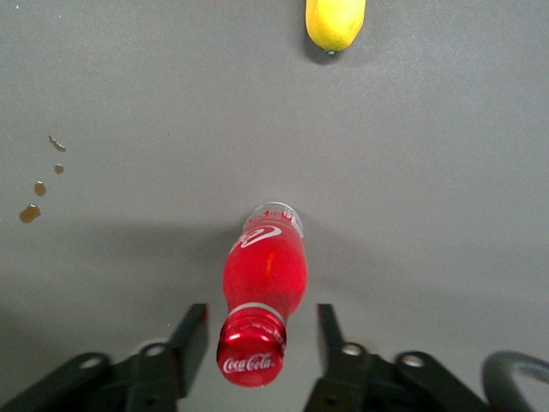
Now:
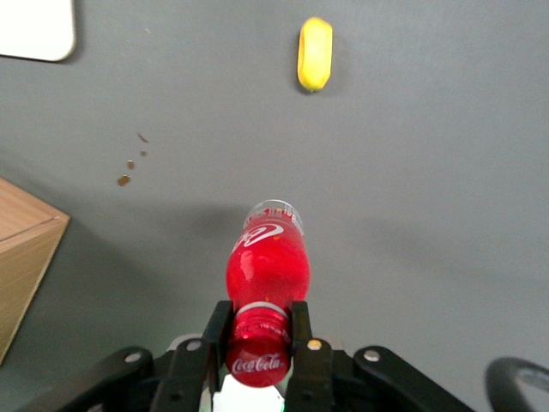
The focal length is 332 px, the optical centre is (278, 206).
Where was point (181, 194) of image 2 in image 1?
[123, 233]
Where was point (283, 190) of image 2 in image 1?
hidden
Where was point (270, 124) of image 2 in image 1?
[263, 113]
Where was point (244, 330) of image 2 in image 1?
moved
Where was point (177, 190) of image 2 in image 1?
[116, 226]
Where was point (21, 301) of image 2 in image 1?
out of view
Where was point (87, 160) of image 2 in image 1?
out of view
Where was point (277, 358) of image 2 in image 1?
moved
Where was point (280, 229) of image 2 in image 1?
moved
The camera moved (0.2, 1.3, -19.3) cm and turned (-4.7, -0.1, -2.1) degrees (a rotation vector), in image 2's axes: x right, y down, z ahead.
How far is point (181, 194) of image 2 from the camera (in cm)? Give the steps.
In image 1: (123, 233)
Lens distortion: small
Without the rotation = (123, 233) rotated by (4.7, 0.1, 2.1) degrees = (124, 200)
Shift in x = 124 - 181 = -57 px
Pixels from centre = 124 - 278 = -154 px
Depth = (focal length * move right - pixels from centre * move ahead) / shift = (332 * 0.2 - (-154) * (-19.3)) / (-57) = (66.4 - 2972.2) / (-57) = -2905.8 / (-57) = 51.0 cm
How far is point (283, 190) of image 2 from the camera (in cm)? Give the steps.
In image 1: hidden, so can't triangulate
Depth by eye: about 49.9 cm
